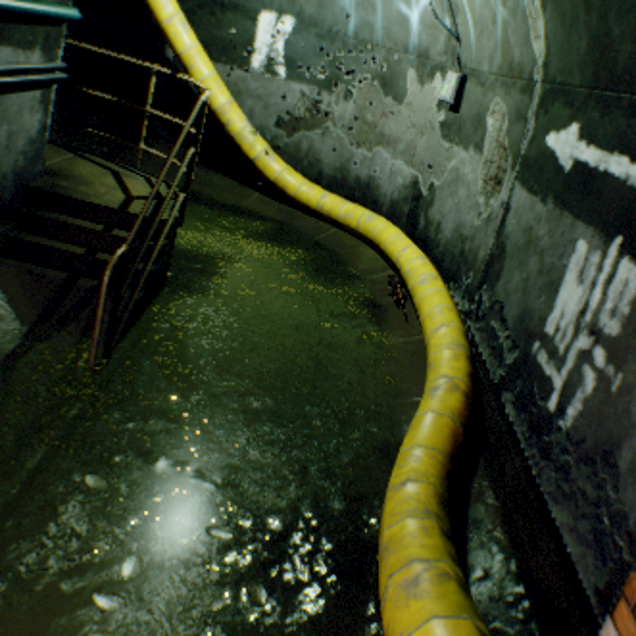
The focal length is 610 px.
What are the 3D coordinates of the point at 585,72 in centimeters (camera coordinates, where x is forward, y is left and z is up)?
(439, -205, 188)

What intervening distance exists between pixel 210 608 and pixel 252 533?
2.87ft

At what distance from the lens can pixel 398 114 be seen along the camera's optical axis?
891 centimetres

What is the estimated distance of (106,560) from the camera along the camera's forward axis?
12.2 feet

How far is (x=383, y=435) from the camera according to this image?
203 inches

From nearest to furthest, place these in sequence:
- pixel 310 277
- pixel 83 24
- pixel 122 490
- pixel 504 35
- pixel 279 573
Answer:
pixel 279 573, pixel 122 490, pixel 504 35, pixel 310 277, pixel 83 24

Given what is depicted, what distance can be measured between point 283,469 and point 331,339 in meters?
2.14

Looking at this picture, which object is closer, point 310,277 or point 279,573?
point 279,573

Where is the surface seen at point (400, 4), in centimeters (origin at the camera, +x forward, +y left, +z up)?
(821, -118, 443)

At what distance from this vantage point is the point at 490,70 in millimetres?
6863

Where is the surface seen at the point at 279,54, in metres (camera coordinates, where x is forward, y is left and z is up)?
(9.80, 0.61, 4.35)

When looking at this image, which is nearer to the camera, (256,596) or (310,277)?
(256,596)

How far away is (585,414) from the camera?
3.68 metres

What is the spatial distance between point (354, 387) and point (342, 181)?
5007 mm

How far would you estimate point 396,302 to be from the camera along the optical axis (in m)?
7.66

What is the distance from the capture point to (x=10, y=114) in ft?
17.4

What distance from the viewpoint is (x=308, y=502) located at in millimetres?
4316

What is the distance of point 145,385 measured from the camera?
5.31 metres

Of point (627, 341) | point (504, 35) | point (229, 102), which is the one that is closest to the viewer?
point (627, 341)

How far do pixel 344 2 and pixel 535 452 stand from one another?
742 cm

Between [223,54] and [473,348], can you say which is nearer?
[473,348]

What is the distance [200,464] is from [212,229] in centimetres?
537

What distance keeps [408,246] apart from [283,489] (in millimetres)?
4362
